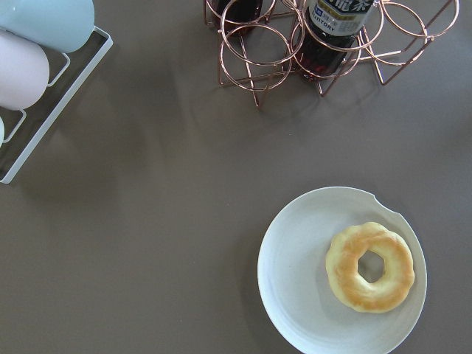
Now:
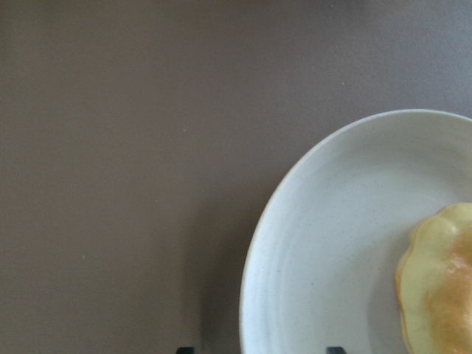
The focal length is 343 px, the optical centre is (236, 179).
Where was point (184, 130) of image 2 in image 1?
[236, 212]
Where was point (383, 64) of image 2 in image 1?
[325, 167]
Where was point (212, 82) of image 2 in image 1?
[245, 189]
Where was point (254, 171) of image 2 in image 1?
[267, 226]
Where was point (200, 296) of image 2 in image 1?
[250, 282]
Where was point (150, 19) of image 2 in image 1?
[216, 165]
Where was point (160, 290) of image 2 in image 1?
[233, 280]
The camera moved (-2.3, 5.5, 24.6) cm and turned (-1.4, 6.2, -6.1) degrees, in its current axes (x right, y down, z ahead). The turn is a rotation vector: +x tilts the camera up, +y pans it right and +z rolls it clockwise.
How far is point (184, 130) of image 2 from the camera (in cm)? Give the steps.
Match in image 1: (236, 212)
Lens distortion: small
Corrected for the turn = (236, 212) rotated by (1.4, -6.2, 6.1) degrees = (196, 202)
Disparity in y = 202 - 130 = 72 px
Pixels from centre = 202 - 179 = 23 px
Depth = (focal length * move down - pixels from centre * move ahead) / disparity = (343 * 5.5 - 23 * 24.6) / 72 = (1886.5 - 565.8) / 72 = 1320.7 / 72 = 18.3 cm
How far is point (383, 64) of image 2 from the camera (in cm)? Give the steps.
Match in image 1: (325, 167)
Lens distortion: small
Corrected for the turn = (325, 167) rotated by (1.4, -6.2, 6.1) degrees = (288, 166)
Disparity in y = 166 - 64 = 102 px
Pixels from centre = 166 - 179 = -13 px
Depth = (focal length * move down - pixels from centre * move ahead) / disparity = (343 * 5.5 - (-13) * 24.6) / 102 = (1886.5 - (-319.8)) / 102 = 2206.3 / 102 = 21.6 cm
